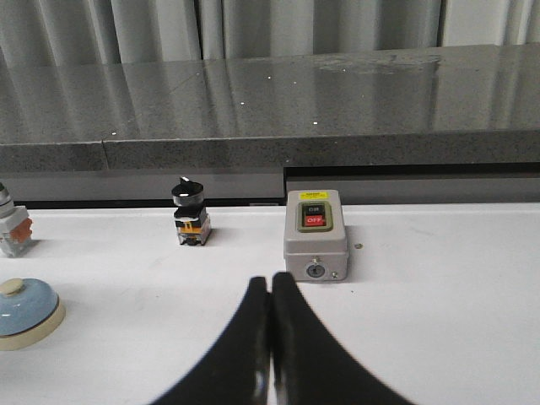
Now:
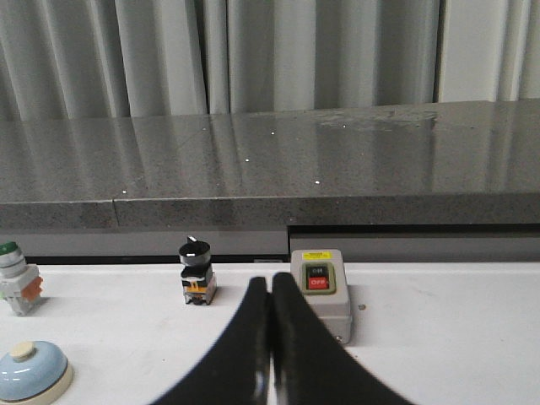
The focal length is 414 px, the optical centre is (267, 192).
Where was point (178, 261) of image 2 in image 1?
[171, 204]
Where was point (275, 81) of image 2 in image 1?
[272, 24]
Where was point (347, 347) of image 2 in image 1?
[342, 284]
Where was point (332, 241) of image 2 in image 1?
[329, 183]
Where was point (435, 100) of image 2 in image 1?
[439, 45]
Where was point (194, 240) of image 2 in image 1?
[187, 180]
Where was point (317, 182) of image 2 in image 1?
[315, 123]
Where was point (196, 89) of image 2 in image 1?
[188, 32]
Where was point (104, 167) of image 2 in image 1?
[93, 110]
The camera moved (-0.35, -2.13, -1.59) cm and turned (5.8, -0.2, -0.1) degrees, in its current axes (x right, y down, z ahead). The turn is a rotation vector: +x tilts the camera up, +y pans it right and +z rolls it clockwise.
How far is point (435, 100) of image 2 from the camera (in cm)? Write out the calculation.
In image 1: (439, 45)
Lens distortion: small
With the camera's turn undone = (439, 45) rotated by (-5.8, 0.2, 0.1) degrees = (436, 91)
Shift in y = 91 - 100 = -9 px, too small to triangulate
Depth ≈ 109.6 cm
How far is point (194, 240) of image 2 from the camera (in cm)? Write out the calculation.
In image 1: (187, 180)
Lens distortion: small
With the camera's turn undone = (187, 180) rotated by (-5.8, 0.2, 0.1) degrees = (188, 222)
Shift in y = 222 - 240 = -18 px
Pixels from centre = 222 - 192 = 30 px
Depth = (focal length · move down - pixels from centre · move ahead) / shift = (414 · (-2.13) - 30 · (-1.59)) / (-18) = (-881.82 - (-47.7)) / (-18) = -834.12 / (-18) = 46.3 cm
